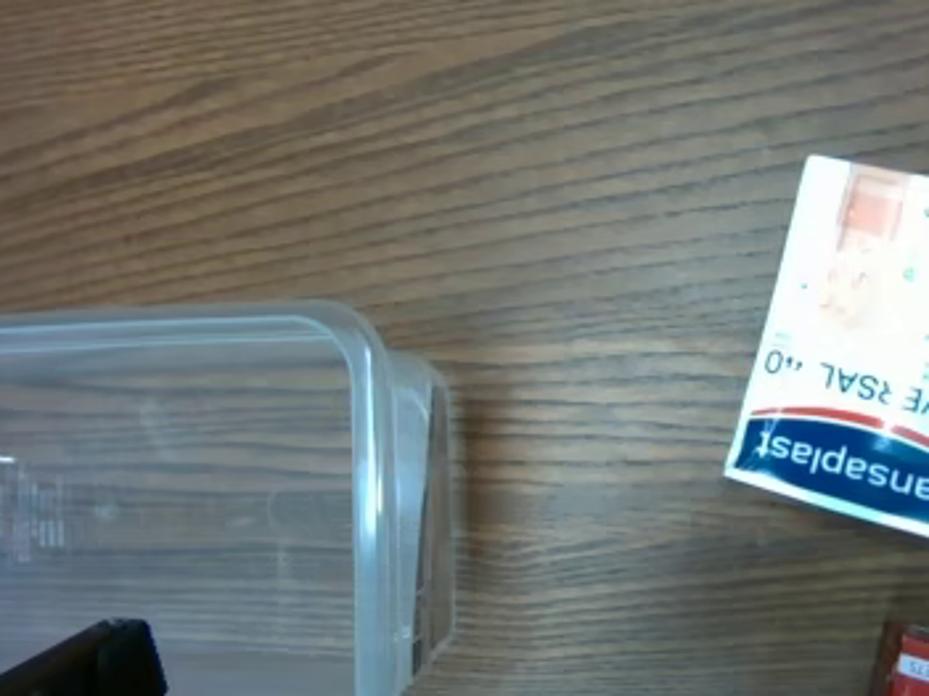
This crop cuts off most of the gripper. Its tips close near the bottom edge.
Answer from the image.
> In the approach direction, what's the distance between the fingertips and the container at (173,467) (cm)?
22.6 centimeters
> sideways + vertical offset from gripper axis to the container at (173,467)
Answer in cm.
left by 15.8 centimeters and down by 11.6 centimeters
